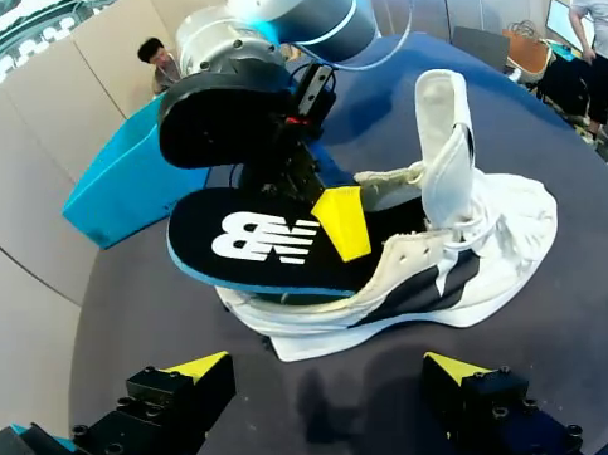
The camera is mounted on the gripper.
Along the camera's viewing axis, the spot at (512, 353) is 0.143 m out.
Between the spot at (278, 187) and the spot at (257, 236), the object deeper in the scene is the spot at (278, 187).
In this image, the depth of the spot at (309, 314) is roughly 0.149 m.
